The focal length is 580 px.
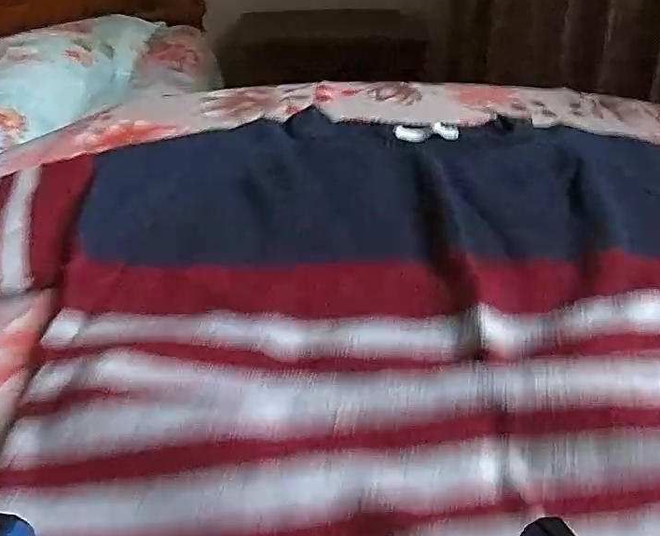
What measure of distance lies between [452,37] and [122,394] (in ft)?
5.334

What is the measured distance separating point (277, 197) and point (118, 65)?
995 mm

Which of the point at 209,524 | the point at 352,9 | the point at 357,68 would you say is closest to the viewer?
the point at 209,524

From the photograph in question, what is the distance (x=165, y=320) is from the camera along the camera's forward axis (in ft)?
0.775

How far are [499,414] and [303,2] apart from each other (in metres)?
1.662

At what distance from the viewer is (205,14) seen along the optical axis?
1.574 metres

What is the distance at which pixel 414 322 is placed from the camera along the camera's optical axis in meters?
0.237

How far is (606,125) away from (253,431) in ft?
1.340

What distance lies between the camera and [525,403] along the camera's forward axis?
191 mm

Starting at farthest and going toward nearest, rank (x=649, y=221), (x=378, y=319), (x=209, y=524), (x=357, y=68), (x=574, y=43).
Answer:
(x=357, y=68)
(x=574, y=43)
(x=649, y=221)
(x=378, y=319)
(x=209, y=524)

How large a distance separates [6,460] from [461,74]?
62.81 inches

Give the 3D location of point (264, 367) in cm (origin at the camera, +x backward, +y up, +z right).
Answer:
(-21.2, -3.7, -2.5)

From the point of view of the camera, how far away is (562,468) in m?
0.175

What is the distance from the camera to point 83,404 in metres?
0.192

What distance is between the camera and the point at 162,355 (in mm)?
213

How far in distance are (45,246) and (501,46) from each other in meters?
1.257

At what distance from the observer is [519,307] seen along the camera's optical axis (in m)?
0.241

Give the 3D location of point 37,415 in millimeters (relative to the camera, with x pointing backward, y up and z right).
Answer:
(-192, -54, -111)

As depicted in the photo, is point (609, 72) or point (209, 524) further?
point (609, 72)

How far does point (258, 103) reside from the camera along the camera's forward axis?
44.8 cm

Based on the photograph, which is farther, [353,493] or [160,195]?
[160,195]

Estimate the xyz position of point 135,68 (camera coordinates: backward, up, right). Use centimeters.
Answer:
(-118.5, 45.9, -42.1)

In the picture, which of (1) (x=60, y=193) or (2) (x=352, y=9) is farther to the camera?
(2) (x=352, y=9)
